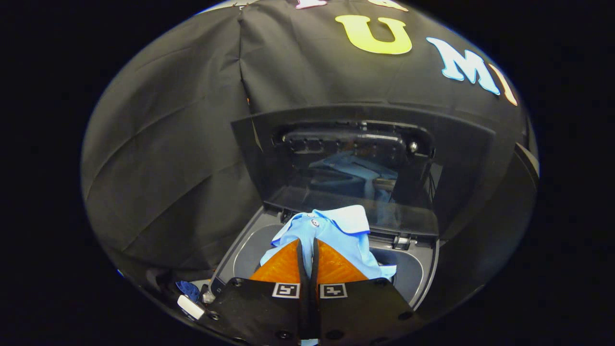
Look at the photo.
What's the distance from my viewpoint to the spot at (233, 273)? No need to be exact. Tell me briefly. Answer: The depth is 23 cm.
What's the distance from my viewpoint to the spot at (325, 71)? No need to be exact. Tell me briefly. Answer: The depth is 51 cm.
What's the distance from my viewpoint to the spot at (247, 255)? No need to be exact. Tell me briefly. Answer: The depth is 28 cm.
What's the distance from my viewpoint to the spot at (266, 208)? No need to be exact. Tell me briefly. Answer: The depth is 36 cm.
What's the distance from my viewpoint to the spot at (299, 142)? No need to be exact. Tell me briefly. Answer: The depth is 22 cm.
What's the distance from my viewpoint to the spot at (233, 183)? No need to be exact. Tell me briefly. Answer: The depth is 70 cm.
